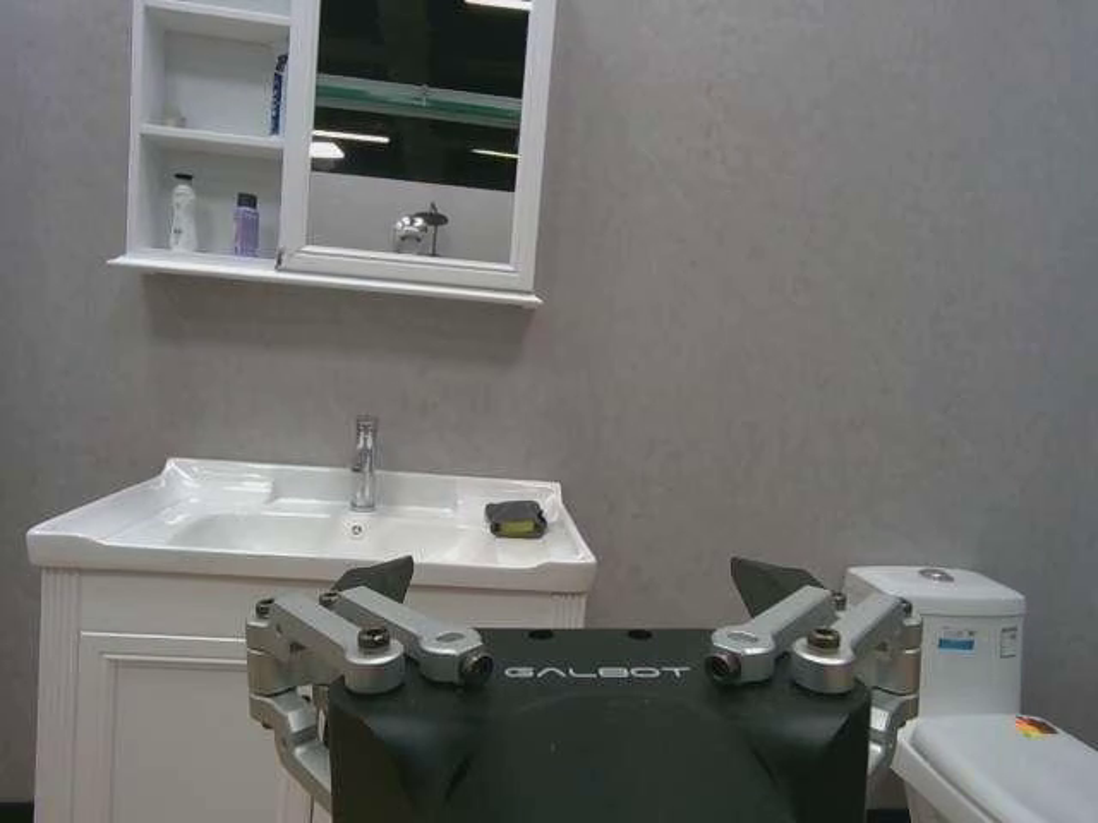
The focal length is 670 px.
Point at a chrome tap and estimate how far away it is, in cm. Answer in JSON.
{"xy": [364, 492], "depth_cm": 121.2}
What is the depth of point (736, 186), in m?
1.211
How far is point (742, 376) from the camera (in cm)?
129.8
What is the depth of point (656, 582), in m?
1.342
